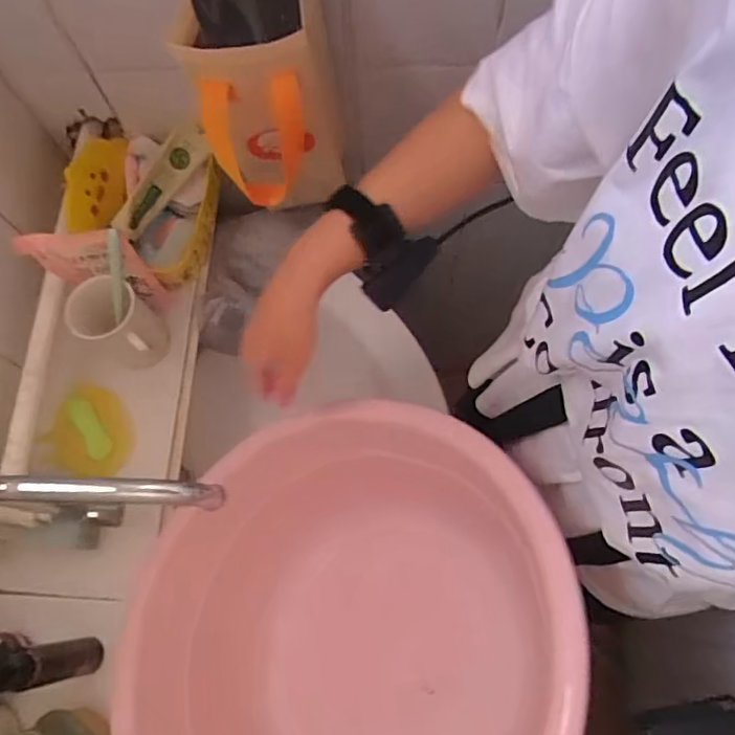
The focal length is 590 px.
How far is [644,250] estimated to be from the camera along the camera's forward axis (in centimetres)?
29.8

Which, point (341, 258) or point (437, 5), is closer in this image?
point (341, 258)

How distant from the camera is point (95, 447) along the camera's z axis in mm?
681

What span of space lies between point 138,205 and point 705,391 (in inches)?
25.56

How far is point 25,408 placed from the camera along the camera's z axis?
0.626m

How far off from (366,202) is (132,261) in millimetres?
329

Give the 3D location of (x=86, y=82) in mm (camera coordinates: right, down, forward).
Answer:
(-325, -330, 683)

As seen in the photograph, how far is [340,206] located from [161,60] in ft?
1.242

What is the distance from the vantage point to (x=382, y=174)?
45.2 centimetres

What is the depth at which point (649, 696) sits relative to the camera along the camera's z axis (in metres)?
0.558

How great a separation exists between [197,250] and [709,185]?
24.40 inches

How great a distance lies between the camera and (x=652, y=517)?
0.370m

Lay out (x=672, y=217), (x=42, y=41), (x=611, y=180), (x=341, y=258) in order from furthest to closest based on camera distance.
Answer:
(x=42, y=41)
(x=341, y=258)
(x=611, y=180)
(x=672, y=217)

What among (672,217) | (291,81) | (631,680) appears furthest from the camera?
(631,680)

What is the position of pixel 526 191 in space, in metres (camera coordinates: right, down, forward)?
(0.107, -0.119, 0.398)

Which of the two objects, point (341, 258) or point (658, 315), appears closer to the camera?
point (658, 315)

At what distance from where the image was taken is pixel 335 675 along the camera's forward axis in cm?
60.0

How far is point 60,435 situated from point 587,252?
60.4cm

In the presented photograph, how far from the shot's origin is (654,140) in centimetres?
28.4

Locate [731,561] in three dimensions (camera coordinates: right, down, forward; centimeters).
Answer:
(19.1, 10.2, 31.1)

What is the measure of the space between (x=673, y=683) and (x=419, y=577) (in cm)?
26.1

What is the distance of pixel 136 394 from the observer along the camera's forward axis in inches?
28.06

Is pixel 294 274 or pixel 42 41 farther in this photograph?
pixel 42 41
